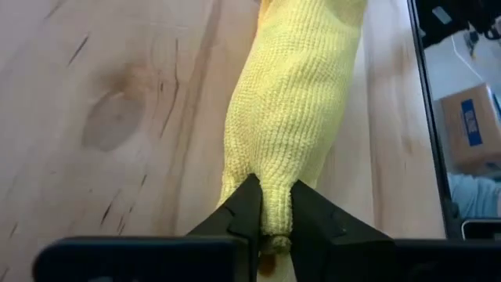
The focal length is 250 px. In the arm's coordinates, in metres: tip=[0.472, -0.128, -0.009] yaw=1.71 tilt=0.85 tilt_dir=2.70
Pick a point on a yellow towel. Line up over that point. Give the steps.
Yellow towel: pixel (286, 109)
Going straight down, the gripper lands at: (269, 188)
Gap right in the picture ≈ -0.005 m (measured parallel to the ground, though from here the point appears right of the landing spot)
Gap up in the picture ≈ 0.030 m
Picture right, in the arm's axes = (cos(yaw), sin(yaw)) = (cos(1.71), sin(1.71)) = (-0.139, 0.990)
Picture up, in the arm's axes = (-sin(yaw), cos(yaw)) = (-0.990, -0.139)
Move = gap right × picture right + gap up × picture up = -0.005 × (-0.139, 0.990) + 0.030 × (-0.990, -0.139) = (-0.029, -0.009) m
Goal = tip + move = (0.472, -0.128) + (-0.029, -0.009) = (0.443, -0.137) m
Length of the move = √((-0.029)² + (-0.009)²) = 0.030 m
Lined up before moving (within 0.02 m)? 0.030 ≥ 0.02, so no
